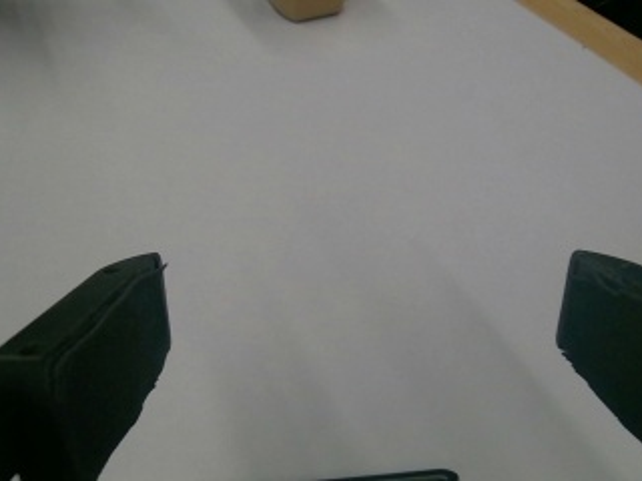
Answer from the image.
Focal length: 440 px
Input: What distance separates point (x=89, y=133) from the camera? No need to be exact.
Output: 0.29 metres.
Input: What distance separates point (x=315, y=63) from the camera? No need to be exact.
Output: 0.34 metres.
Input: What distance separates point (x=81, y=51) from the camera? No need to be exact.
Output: 0.34 metres.
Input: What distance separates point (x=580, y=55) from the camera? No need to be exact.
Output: 0.37 metres.
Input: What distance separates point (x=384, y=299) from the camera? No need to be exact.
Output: 0.23 metres.
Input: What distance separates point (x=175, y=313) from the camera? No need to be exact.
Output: 0.22 metres.
